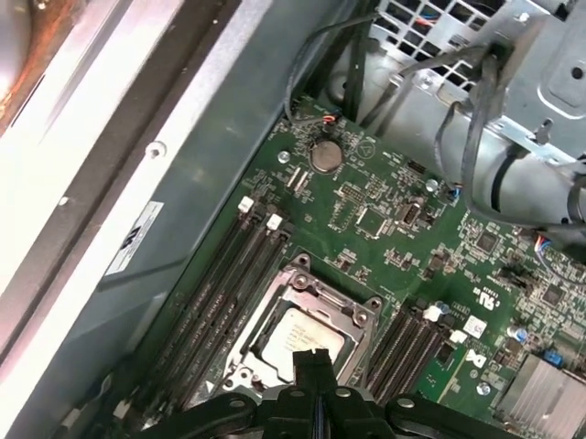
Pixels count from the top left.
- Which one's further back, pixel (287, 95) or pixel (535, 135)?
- Pixel (287, 95) lies farther out.
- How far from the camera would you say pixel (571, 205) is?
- That's 23.2 centimeters.
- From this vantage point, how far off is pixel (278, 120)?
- Roughly 24.2 centimeters.
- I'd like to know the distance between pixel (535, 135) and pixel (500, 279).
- Best guess: 11.6 centimeters.
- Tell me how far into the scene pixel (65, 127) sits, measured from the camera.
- Pixel (65, 127) sits about 25.5 centimeters away.
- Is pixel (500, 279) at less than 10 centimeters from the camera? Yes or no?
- No
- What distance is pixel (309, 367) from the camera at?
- 13.4 centimeters or so.
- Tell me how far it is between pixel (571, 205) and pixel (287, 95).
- Roughly 19.6 centimeters.
